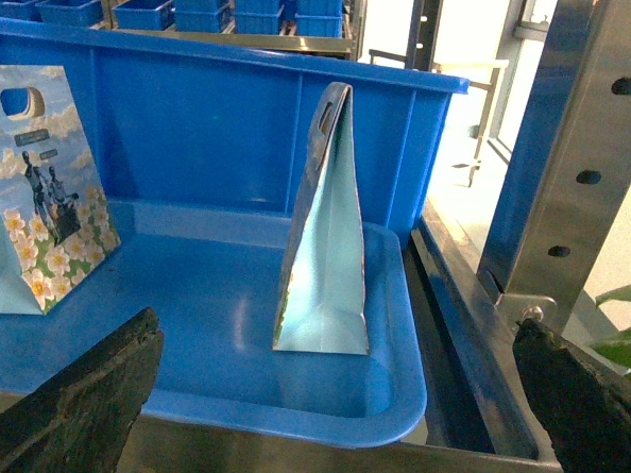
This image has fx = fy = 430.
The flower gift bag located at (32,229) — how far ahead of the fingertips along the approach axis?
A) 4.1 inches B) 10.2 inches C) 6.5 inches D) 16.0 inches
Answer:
C
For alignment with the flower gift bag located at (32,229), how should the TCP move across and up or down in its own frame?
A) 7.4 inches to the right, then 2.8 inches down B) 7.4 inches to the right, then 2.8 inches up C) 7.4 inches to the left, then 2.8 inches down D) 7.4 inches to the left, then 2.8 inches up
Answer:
C
